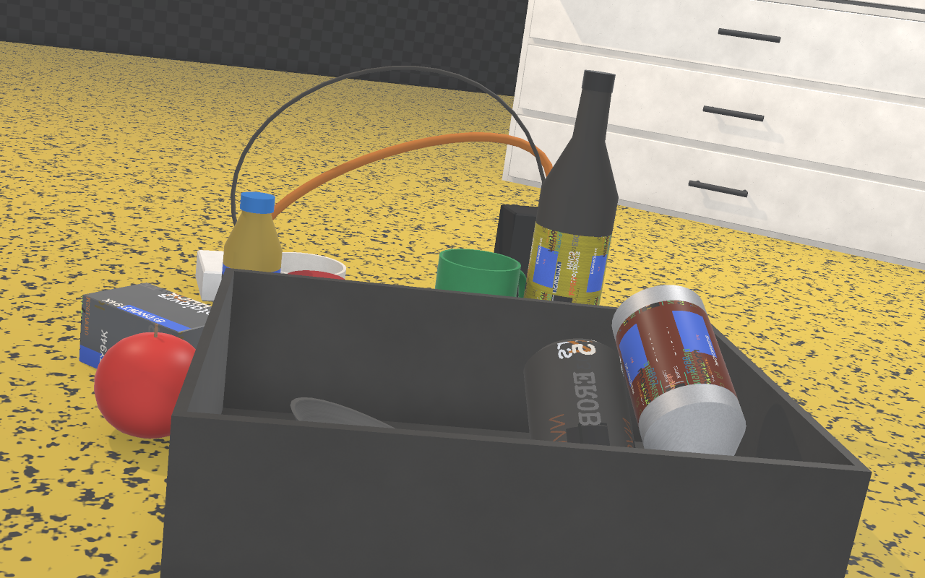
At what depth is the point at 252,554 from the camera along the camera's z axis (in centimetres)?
59.3

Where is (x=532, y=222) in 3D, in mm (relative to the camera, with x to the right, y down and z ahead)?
(83, -78, 1258)

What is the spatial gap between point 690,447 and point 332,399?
1.103 ft

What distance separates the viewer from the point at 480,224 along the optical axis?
1737mm

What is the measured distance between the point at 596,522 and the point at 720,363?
15.1cm

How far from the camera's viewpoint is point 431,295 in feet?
2.853

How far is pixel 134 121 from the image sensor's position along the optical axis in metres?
2.274

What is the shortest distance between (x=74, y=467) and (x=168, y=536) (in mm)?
198

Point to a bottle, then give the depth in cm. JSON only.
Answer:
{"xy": [676, 373], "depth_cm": 68.1}

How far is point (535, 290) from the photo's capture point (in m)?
1.044

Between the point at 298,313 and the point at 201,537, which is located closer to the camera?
the point at 201,537

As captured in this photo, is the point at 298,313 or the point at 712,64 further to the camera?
the point at 712,64

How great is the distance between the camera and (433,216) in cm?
174.6

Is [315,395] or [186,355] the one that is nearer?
[186,355]

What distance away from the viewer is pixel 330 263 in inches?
42.89

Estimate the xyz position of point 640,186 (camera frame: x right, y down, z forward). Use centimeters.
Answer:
(34.4, -19.9, 205.9)

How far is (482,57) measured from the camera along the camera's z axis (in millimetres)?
4059

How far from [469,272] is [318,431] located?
18.11 inches
